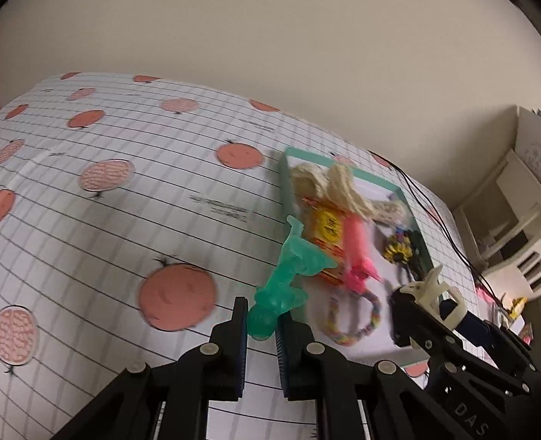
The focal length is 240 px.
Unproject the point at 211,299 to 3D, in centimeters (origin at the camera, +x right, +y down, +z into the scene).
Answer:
(-5.1, 6.9, 19.2)

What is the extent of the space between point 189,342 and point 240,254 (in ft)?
0.324

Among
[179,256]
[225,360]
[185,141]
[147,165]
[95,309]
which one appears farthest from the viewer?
[185,141]

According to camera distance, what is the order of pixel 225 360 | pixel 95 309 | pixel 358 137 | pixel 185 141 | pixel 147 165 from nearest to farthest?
1. pixel 225 360
2. pixel 95 309
3. pixel 147 165
4. pixel 185 141
5. pixel 358 137

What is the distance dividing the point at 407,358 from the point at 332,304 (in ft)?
0.442

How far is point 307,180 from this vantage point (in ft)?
0.853

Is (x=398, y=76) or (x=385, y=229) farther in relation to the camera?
(x=398, y=76)

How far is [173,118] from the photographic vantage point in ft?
1.122

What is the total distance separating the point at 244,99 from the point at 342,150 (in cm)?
23.2

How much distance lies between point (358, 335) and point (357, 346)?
0.014 m

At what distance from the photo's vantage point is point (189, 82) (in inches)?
18.77

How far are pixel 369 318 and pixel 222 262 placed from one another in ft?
0.562

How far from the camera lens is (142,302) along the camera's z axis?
16.7cm

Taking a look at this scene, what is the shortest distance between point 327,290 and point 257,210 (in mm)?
120

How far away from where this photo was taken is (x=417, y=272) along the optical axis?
270 mm

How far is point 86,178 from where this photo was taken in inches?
8.66

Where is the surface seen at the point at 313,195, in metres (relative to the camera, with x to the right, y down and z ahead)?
(0.050, -0.029, 0.267)

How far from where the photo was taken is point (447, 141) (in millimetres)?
470

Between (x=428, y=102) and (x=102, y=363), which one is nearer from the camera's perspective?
(x=102, y=363)

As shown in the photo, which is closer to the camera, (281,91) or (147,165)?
(147,165)

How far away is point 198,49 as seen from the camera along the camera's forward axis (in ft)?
1.397

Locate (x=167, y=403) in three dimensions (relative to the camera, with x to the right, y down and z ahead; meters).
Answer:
(-0.028, 0.049, 0.045)

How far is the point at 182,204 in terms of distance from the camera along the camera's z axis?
0.798 feet
